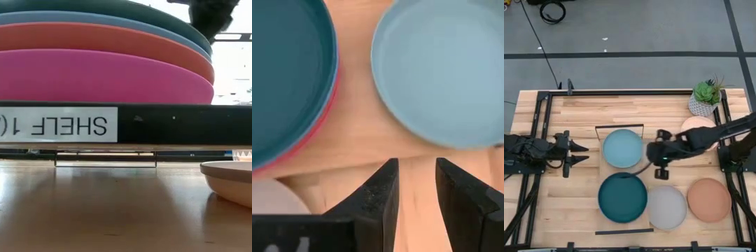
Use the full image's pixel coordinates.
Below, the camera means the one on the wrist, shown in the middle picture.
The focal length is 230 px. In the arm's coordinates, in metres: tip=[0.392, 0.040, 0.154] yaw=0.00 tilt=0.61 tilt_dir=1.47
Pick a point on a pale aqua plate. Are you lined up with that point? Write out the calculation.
Pale aqua plate: at (459, 70)
Where the gripper would land if lowered vertically: (397, 177)
Gap right in the picture ≈ 0.066 m
Gap up in the picture ≈ 0.114 m
Picture right, in the arm's axes = (cos(yaw), sin(yaw)) = (cos(0.00), sin(0.00)) = (1.000, 0.000)
Picture up, in the arm's axes = (-sin(yaw), cos(yaw)) = (0.000, 1.000)
Move = gap right × picture right + gap up × picture up = 0.066 × (1.000, 0.000) + 0.114 × (0.000, 1.000) = (0.066, 0.114) m
Target = tip + move = (0.392, 0.040) + (0.066, 0.114) = (0.458, 0.154) m
Distance to move = √(0.066² + 0.114²) = 0.132 m
Lined up (within 0.02 m)? 0.132 ≥ 0.02, so no
